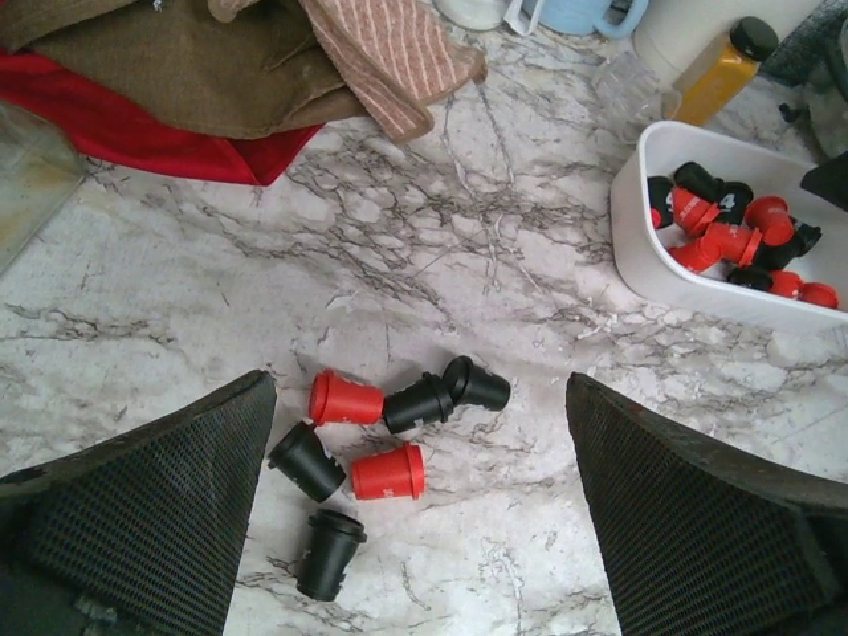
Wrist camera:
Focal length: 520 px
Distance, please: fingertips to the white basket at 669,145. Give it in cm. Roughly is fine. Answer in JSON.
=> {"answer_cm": 43}
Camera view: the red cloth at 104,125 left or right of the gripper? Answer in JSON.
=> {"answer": "left"}
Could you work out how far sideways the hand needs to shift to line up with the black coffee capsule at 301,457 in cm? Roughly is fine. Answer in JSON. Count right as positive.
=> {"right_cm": -6}
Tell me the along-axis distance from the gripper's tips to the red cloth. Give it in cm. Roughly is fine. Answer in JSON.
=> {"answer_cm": 25}
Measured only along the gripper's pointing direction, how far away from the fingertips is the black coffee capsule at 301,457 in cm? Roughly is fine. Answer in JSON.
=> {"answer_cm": 5}
